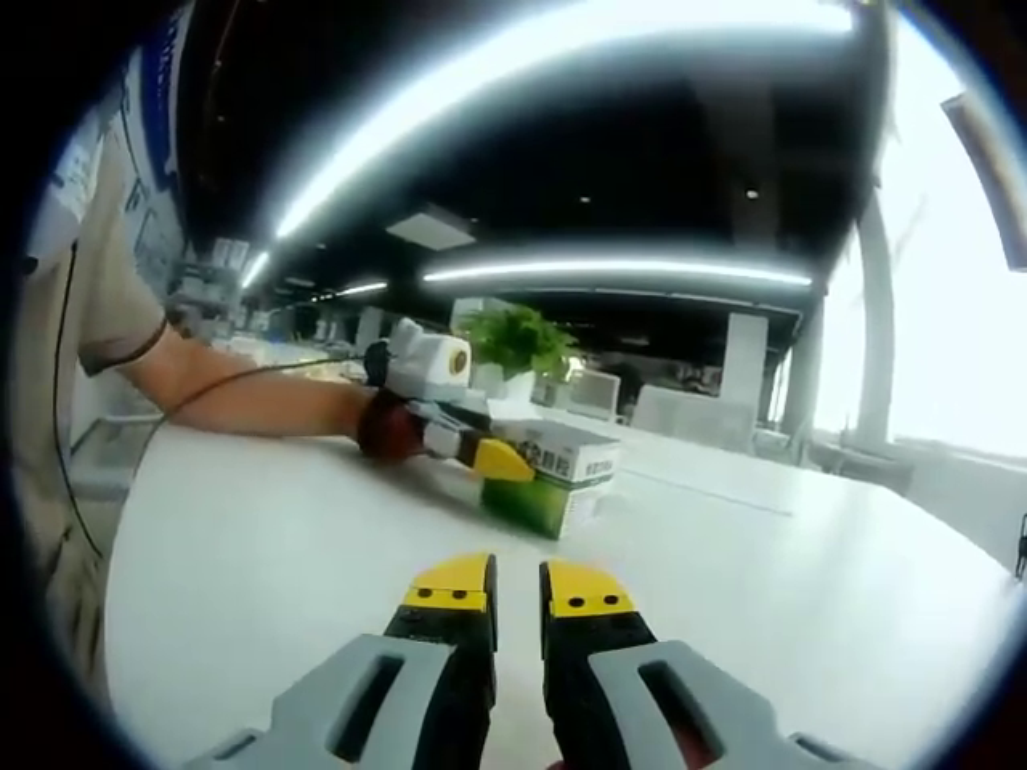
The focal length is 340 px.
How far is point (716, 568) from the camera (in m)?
0.207
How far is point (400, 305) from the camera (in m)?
5.073
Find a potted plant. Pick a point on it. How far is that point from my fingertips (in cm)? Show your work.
Where the fingertips would meet: at (558, 534), depth ≈ 12.8 cm
Potted plant: at (514, 340), depth ≈ 92.3 cm
Forward = object depth - fingertip depth = 92.3 - 12.8 = 79.5 cm
Right of the fingertips ≈ -5.5 cm
Down from the fingertips ≈ -20.5 cm
Total distance = √(forward² + right² + down²) = √(79.5² + (-5.5)² + (-20.5)²) = 82.3 cm
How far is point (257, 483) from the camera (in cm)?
19.6
